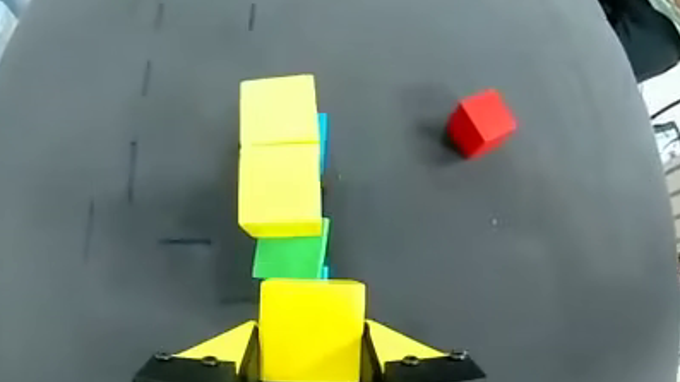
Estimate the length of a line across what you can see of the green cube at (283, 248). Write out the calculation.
Real span ≈ 3.0 cm
Edge pixels: (257, 248), (326, 248)
Span in pixels = 326 - 257 = 69 px
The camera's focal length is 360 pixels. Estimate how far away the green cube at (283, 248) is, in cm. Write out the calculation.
Depth = focal length × real span / span in pixels = 360 × 3.0 / 69 = 15.7 cm
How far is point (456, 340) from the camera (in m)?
0.19
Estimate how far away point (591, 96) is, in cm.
24.0
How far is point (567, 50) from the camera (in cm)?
25.4
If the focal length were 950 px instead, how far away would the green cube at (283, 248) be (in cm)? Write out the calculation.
Depth = focal length × real span / span in pixels = 950 × 3.0 / 69 = 41.3 cm
